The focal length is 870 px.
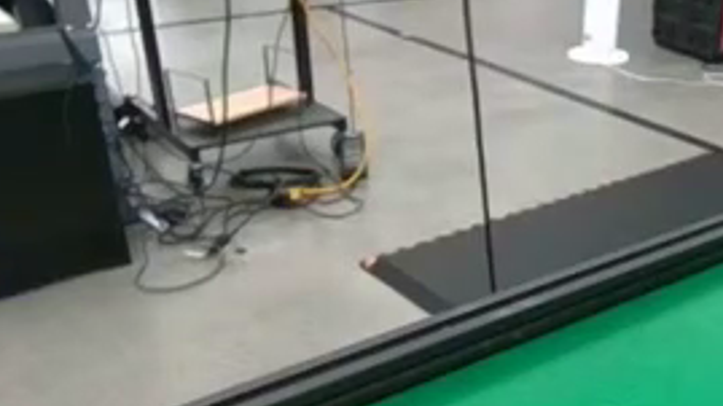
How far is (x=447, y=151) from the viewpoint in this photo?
3.12m

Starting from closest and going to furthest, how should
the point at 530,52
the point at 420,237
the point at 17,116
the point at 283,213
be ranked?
the point at 17,116 < the point at 420,237 < the point at 283,213 < the point at 530,52

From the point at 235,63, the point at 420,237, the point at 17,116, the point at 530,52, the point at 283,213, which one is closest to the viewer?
the point at 17,116

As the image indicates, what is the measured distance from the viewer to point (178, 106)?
124.99 inches

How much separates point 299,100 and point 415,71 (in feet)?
3.27

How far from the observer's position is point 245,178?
287.3cm

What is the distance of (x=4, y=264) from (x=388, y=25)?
2948mm

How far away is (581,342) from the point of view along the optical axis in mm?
386

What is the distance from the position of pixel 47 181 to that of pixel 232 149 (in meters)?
0.85

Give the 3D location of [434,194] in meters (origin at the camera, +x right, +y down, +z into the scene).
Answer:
(0.235, -0.023, 2.771)

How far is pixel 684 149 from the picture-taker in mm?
2939

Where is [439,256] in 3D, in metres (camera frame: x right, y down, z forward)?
(0.214, 0.146, 2.357)

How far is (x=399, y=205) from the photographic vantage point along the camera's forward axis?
2.70 metres

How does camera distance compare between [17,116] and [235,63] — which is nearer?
[17,116]

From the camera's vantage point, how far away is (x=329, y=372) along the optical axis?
1.153 feet

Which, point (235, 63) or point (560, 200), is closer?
point (560, 200)

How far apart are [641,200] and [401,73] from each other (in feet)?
5.65

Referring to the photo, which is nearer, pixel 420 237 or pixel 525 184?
pixel 420 237

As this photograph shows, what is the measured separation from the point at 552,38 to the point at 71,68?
8.771ft

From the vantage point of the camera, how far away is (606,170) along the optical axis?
279.5 cm

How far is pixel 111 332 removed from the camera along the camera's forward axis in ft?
7.04

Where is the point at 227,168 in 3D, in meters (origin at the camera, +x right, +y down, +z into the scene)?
(-0.422, -0.104, 2.999)

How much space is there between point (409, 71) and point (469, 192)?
1.40m
